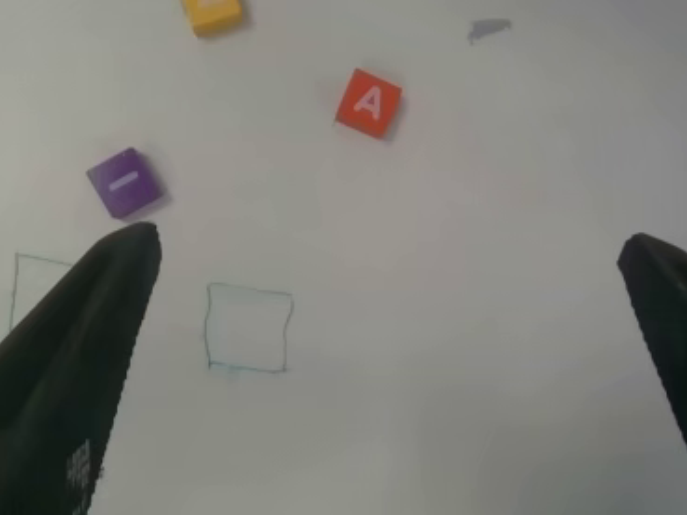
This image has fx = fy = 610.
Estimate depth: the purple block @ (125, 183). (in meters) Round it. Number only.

0.34

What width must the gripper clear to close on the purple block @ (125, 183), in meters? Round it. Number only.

0.03

